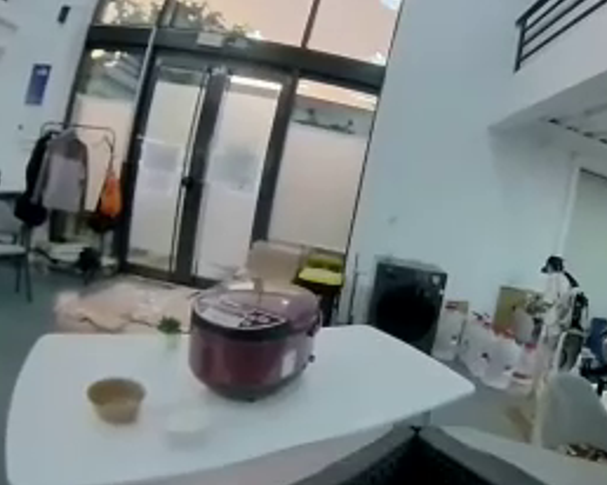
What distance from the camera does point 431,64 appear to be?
3322 millimetres

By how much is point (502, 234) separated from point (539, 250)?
55.0 cm

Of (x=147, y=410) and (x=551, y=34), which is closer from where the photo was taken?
(x=147, y=410)

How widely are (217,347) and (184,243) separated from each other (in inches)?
138.13

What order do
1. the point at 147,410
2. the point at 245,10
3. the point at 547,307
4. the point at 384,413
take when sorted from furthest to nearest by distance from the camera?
1. the point at 245,10
2. the point at 547,307
3. the point at 384,413
4. the point at 147,410

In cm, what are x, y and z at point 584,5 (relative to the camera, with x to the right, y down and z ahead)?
(207.7, -198.1, 193.9)

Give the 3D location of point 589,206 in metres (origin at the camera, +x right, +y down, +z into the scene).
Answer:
(3.366, -0.484, 3.329)

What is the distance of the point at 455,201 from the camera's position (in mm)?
3427

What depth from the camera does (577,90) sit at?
192.8cm

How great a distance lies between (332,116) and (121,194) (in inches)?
96.07

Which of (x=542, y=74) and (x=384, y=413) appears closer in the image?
(x=384, y=413)

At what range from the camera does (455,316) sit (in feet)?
10.098

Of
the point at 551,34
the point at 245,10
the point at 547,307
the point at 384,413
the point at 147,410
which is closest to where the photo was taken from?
the point at 147,410

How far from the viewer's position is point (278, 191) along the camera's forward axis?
3934mm

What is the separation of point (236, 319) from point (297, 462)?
0.324 metres

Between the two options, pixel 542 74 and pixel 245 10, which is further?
pixel 245 10

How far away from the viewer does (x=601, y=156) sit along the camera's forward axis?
319.9cm

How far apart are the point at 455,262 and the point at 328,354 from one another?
108.83 inches

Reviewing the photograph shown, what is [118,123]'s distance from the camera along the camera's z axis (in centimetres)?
396.8

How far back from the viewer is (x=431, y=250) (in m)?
3.490

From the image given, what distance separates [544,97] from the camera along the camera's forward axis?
2.307 metres

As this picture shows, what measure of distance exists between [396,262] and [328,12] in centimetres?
290.2

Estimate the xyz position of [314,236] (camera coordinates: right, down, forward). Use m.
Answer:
(0.110, -0.064, 3.934)
